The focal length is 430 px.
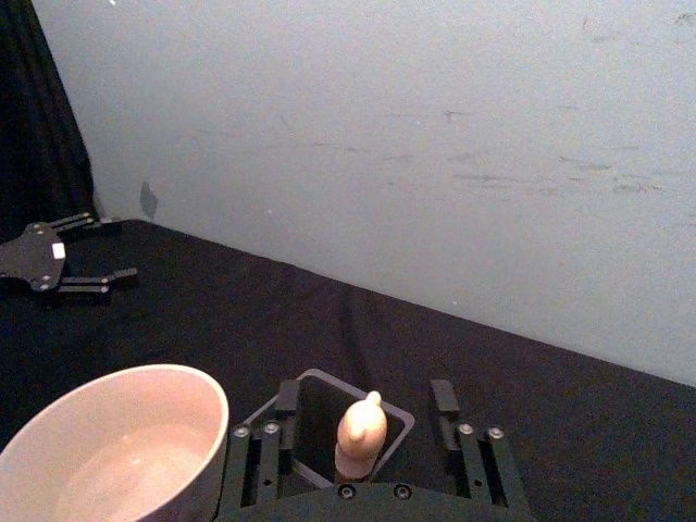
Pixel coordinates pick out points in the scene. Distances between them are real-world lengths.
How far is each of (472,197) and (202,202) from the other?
0.463m

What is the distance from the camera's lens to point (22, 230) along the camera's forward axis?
874mm

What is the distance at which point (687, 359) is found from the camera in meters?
0.365

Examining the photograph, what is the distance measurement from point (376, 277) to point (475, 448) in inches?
16.35

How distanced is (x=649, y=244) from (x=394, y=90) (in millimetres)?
271

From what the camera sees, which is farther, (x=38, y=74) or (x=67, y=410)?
(x=38, y=74)

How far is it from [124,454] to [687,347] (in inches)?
18.10

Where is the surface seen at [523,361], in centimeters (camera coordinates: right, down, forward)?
(16.8, 9.5, 40.2)

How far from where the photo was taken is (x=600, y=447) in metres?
0.313

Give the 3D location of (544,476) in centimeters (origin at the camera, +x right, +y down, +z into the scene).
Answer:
(13.9, 15.1, 29.6)

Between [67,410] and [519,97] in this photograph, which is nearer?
[67,410]

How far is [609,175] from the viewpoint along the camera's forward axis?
349 mm

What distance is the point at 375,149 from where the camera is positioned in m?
0.474

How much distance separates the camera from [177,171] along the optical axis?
721 mm

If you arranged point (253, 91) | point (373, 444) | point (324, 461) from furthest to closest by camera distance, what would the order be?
point (253, 91) → point (324, 461) → point (373, 444)

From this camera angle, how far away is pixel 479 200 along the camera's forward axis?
16.72 inches

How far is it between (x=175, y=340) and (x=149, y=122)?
0.433m

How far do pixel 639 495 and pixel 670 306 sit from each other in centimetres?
16.1

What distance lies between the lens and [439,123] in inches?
16.51

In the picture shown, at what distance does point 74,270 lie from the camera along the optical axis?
2.155 feet

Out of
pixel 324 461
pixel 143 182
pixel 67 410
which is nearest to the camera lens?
pixel 324 461

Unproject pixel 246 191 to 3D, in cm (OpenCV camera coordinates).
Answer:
(-14.7, -10.3, 63.3)

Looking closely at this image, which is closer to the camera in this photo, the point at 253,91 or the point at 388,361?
the point at 388,361
